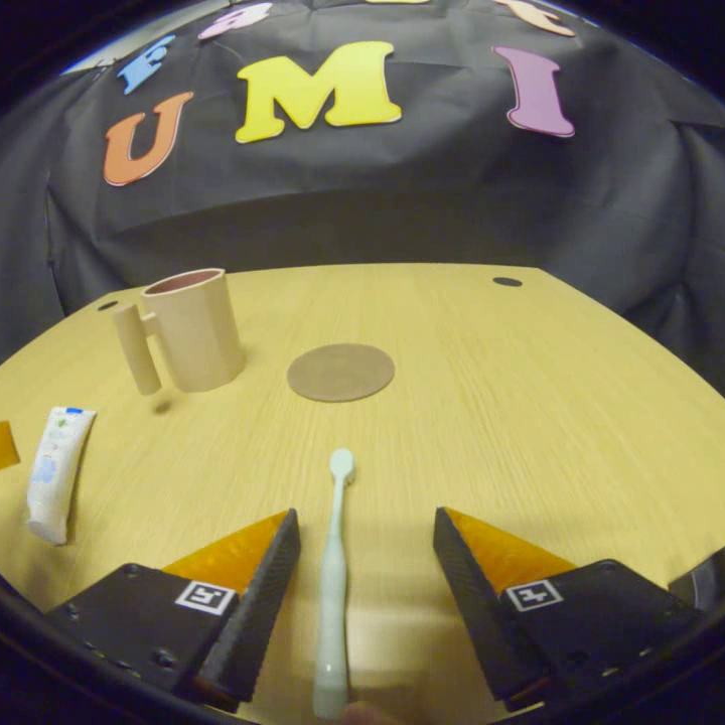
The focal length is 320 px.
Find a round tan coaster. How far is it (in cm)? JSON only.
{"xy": [345, 371], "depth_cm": 26.9}
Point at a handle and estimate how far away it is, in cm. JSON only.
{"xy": [135, 325], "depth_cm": 17.8}
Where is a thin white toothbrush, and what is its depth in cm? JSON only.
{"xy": [331, 585], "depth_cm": 10.8}
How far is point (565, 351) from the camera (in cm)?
28.5
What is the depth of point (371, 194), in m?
0.515
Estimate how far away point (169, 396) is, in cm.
24.5
